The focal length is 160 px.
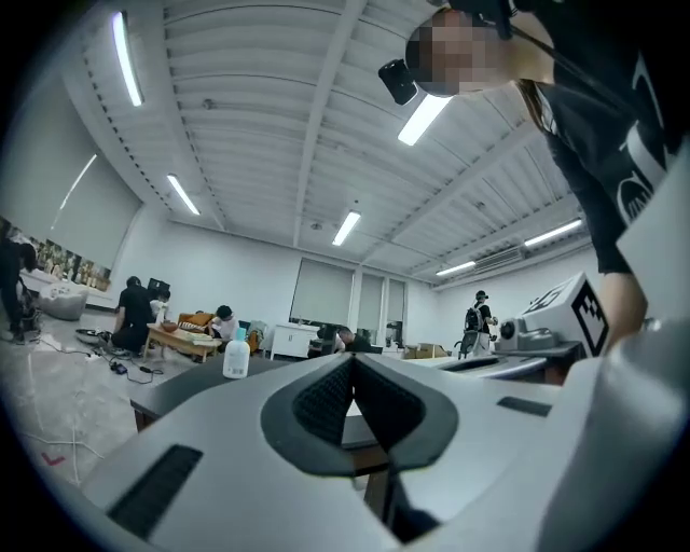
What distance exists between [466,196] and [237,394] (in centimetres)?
297.3

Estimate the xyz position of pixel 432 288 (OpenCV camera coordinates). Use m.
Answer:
(2.883, 0.442, 5.119)

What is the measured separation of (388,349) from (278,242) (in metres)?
4.188

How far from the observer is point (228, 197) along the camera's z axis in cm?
261.5

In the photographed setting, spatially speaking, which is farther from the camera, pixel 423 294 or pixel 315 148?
pixel 423 294

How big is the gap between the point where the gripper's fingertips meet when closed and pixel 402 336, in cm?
509.5

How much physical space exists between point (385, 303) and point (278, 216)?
11.884 feet

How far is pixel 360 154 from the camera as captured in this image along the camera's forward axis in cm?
173.6

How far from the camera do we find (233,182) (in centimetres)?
225.4

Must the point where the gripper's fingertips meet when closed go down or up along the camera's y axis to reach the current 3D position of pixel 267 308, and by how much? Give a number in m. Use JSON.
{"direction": "down", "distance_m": 0.752}

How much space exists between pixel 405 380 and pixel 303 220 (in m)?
3.520

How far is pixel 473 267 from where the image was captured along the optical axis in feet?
12.592

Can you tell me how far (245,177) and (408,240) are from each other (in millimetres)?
3409

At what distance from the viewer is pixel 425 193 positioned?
84.76 inches

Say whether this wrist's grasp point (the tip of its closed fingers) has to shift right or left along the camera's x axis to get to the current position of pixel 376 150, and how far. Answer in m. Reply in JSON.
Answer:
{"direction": "right", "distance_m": 0.343}

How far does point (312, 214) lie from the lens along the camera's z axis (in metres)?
3.012

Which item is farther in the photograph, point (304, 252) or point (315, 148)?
point (304, 252)

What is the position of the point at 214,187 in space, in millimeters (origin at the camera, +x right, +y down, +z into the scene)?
(-2490, -1652, 2307)

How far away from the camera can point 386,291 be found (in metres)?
4.749

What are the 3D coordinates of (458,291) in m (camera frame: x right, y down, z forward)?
(3.495, 0.513, 4.524)

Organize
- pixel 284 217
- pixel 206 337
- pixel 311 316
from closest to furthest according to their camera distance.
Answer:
pixel 206 337, pixel 284 217, pixel 311 316

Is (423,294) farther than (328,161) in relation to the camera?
Yes

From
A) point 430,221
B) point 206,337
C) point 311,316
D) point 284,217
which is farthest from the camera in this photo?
point 311,316

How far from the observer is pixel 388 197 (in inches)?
94.20

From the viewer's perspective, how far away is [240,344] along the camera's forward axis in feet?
1.132

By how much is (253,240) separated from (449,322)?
245.67 inches

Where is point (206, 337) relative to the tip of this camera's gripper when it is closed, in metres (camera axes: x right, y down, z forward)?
(-1.613, 0.662, 1.332)
